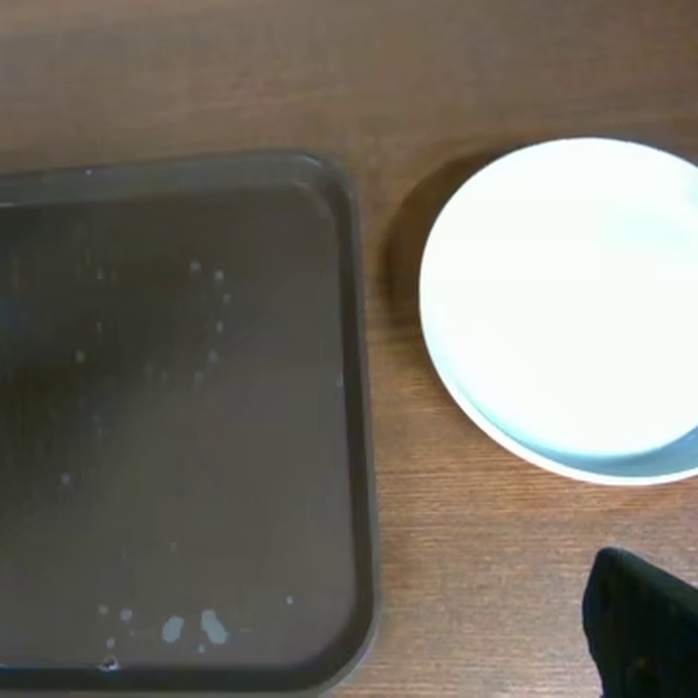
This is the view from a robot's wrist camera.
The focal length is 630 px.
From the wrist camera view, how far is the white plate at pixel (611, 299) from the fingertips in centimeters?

about 31.6 cm

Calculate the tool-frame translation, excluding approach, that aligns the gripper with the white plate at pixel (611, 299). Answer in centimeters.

18.1 cm to the right and 4.9 cm down

